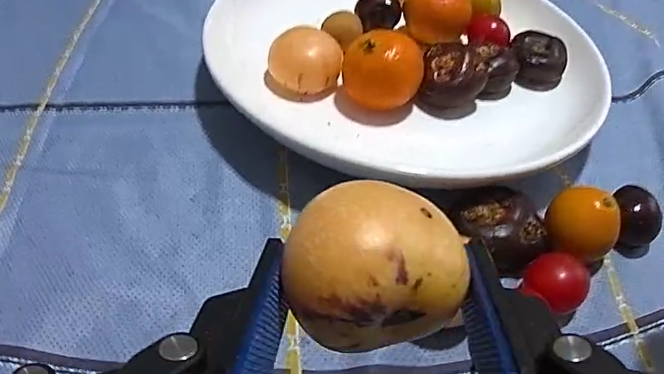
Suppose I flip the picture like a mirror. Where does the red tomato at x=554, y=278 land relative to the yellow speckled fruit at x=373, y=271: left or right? left
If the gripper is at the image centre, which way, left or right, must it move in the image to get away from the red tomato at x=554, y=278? left
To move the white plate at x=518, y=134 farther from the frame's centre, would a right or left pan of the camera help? left
